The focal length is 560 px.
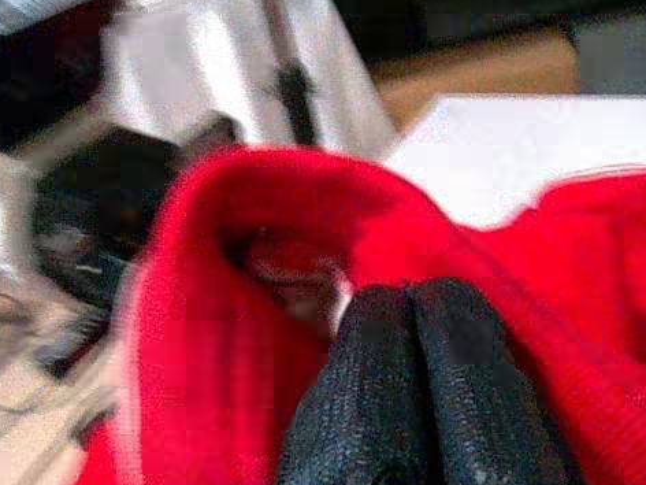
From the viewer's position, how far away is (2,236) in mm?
163

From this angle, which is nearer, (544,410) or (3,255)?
(544,410)

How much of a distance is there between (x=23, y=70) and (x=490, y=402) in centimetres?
13.8

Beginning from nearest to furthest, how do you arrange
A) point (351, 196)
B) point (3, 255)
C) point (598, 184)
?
point (351, 196), point (3, 255), point (598, 184)

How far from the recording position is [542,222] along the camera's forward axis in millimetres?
258

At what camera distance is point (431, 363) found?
70 mm

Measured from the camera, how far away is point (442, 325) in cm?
7.4

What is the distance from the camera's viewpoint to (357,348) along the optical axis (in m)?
0.071

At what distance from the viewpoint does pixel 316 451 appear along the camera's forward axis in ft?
0.197

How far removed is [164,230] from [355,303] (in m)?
0.036

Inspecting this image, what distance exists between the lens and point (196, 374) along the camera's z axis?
9.2 cm

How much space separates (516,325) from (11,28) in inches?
5.06

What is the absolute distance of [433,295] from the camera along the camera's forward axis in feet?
0.268

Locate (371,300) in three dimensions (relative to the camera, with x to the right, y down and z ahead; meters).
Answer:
(0.008, 0.009, 0.084)

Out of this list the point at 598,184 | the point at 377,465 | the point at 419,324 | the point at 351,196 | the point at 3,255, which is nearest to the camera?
the point at 377,465

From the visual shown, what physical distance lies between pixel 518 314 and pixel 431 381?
0.093 feet

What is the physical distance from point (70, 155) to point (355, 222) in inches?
3.75

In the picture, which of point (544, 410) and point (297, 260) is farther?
point (297, 260)

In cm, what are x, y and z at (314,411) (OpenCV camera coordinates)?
(-0.1, 2.0, 6.5)

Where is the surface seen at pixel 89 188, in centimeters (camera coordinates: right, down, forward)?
(-6.3, -1.5, 15.4)

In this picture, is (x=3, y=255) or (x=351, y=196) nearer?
(x=351, y=196)

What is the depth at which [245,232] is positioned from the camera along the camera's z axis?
11.5cm

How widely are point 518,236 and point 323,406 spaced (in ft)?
0.696
